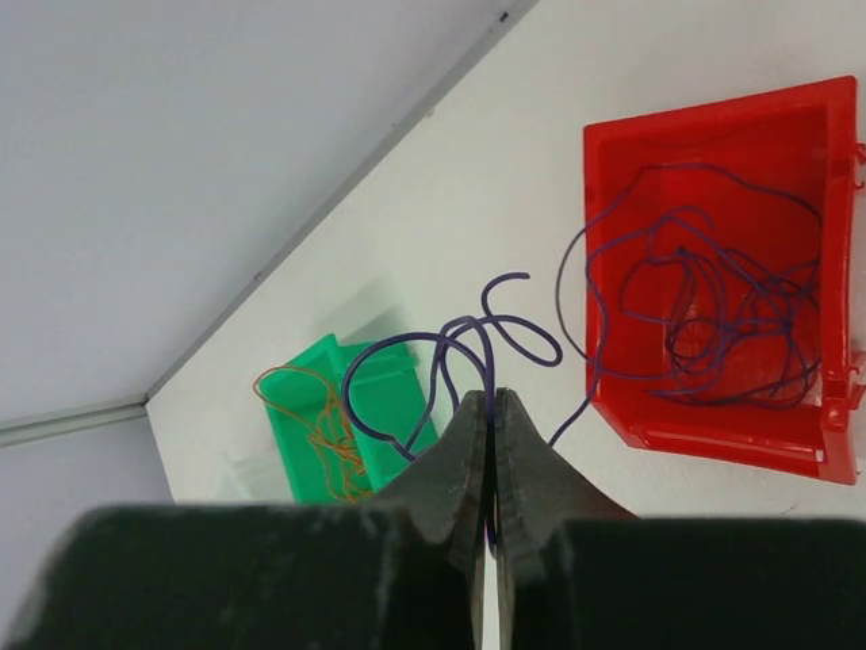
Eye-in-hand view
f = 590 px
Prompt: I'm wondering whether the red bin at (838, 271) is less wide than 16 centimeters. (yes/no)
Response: Yes.

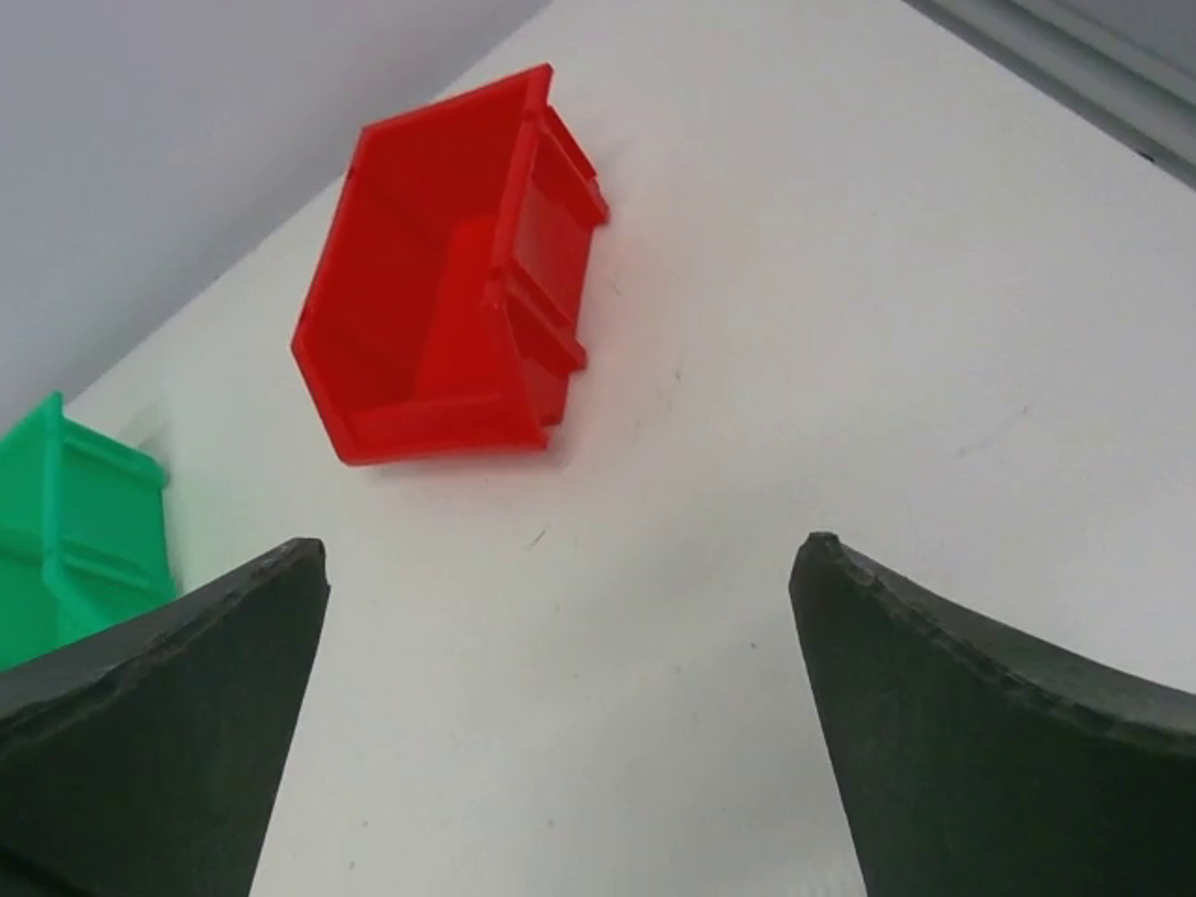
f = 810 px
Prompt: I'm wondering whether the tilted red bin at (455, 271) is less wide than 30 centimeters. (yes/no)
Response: Yes.

